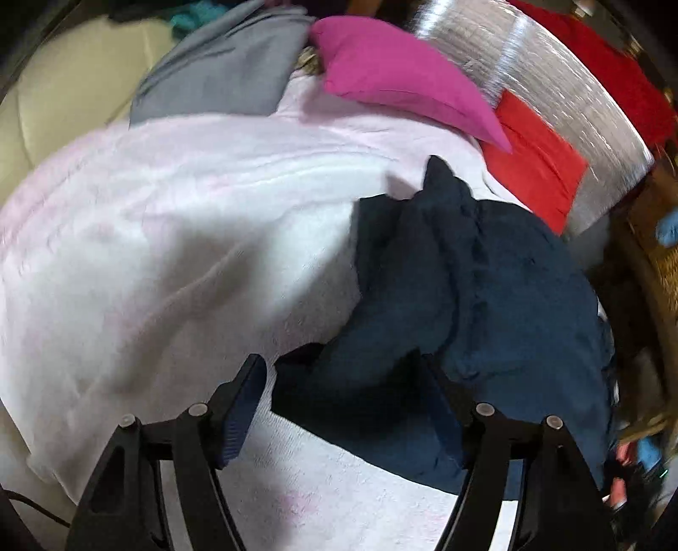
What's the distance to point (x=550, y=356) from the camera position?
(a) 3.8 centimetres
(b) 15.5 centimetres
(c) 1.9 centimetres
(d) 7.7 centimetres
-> b
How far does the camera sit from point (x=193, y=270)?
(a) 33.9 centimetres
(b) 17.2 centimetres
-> b
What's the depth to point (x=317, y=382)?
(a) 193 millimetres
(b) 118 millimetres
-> b
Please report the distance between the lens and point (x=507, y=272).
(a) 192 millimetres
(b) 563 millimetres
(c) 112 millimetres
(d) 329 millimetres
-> a
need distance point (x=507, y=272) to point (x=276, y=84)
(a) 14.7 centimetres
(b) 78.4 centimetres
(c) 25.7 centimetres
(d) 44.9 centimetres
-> d
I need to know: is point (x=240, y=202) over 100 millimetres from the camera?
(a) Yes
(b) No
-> a
